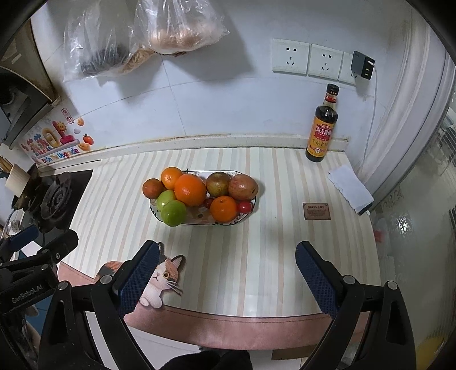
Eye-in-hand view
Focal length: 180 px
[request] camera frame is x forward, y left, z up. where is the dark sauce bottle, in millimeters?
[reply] (363, -247, 184)
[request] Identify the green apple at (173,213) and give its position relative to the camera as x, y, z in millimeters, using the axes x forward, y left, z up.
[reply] (358, 112, -43)
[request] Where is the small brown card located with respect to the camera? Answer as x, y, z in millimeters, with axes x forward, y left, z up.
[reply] (401, -219, -45)
